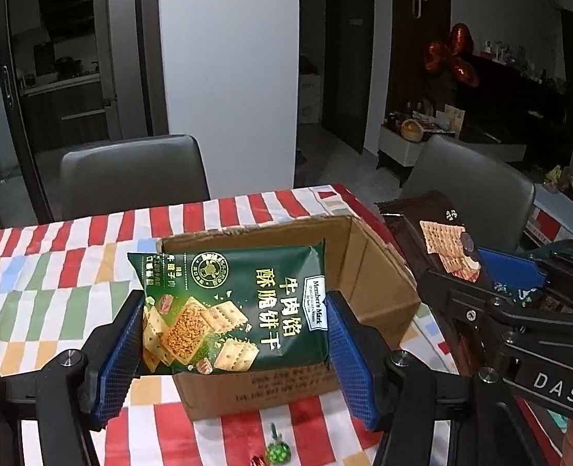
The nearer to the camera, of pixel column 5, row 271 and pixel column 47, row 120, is pixel column 5, row 271.
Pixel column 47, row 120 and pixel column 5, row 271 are 3.04 m apart.
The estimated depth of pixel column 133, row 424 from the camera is 0.28 m.
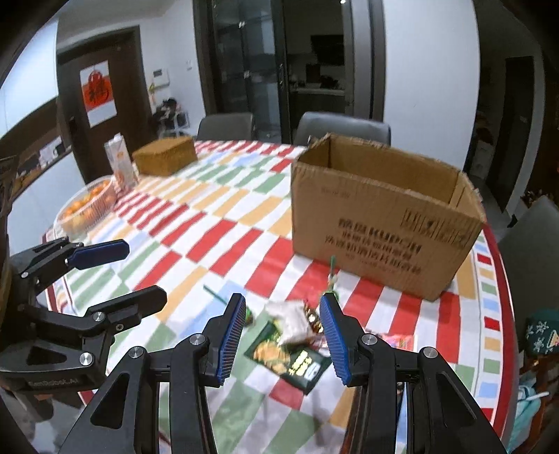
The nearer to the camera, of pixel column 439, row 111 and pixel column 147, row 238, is pixel column 147, row 238.
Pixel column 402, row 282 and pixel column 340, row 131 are 0.65 m apart.
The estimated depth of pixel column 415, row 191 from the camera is 0.29 m.
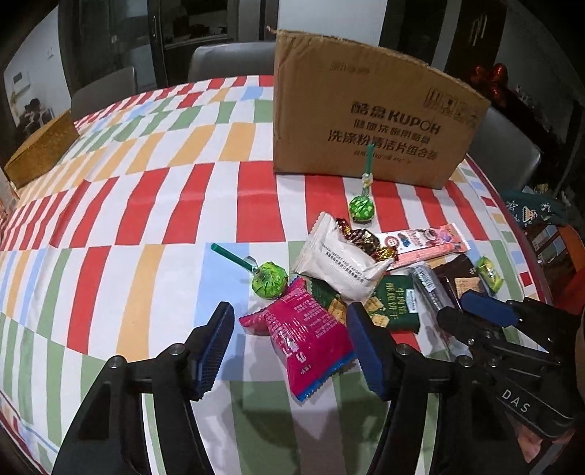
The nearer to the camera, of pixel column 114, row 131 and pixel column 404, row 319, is pixel column 404, row 319.
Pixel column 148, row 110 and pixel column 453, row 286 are 0.60 m apart.
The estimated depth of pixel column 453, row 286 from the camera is 0.16 m.
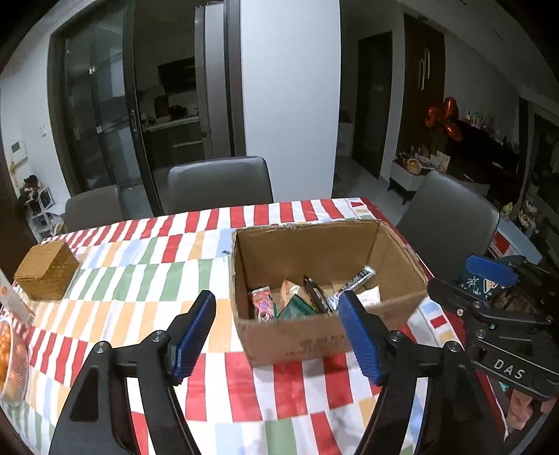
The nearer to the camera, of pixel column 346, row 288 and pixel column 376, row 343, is pixel column 376, row 343.
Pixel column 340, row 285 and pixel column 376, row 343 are 0.32 m apart.
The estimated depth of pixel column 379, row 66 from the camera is 1.89 m.
